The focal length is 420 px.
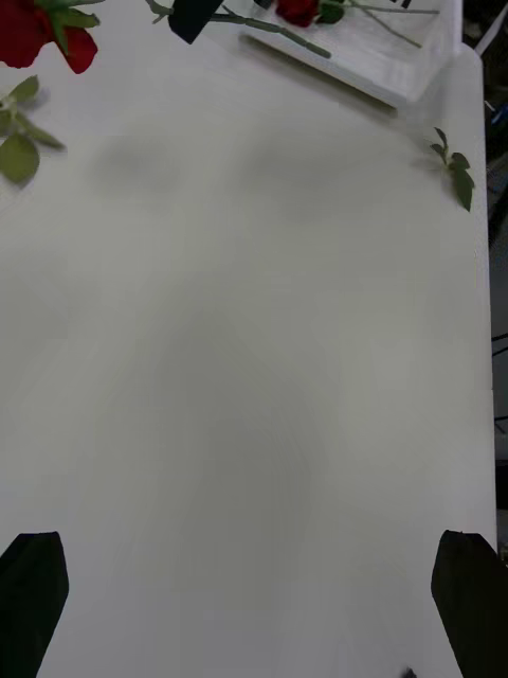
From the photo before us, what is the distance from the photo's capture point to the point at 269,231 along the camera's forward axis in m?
0.524

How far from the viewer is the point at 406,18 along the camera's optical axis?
2.612 ft

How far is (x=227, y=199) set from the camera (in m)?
0.527

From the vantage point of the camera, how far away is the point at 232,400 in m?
0.414

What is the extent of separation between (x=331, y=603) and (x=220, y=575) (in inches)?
4.05

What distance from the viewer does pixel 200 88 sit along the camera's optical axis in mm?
607

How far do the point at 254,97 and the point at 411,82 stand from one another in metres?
0.332

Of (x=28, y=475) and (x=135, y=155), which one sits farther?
(x=135, y=155)

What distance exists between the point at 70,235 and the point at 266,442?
29.8cm

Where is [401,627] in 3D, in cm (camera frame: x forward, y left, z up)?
(36.9, -13.5, -25.9)

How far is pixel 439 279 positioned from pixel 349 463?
31.1cm

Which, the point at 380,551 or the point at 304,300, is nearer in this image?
the point at 380,551

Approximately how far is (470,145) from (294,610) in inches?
31.87

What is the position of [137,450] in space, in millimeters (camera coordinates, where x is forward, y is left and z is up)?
(368, 102, -99)

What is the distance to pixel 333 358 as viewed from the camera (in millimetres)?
470

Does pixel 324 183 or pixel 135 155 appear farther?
pixel 324 183

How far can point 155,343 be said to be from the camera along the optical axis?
41.6 cm

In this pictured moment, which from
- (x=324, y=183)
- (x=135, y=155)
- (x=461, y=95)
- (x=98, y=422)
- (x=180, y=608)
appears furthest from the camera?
(x=461, y=95)

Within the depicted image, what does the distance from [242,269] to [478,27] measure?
3693 mm

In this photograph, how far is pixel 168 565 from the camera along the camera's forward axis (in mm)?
338

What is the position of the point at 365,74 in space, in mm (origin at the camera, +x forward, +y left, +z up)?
(682, -189, 439)

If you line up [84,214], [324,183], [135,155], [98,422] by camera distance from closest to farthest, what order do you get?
1. [98,422]
2. [84,214]
3. [135,155]
4. [324,183]

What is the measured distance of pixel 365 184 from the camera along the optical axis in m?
0.621
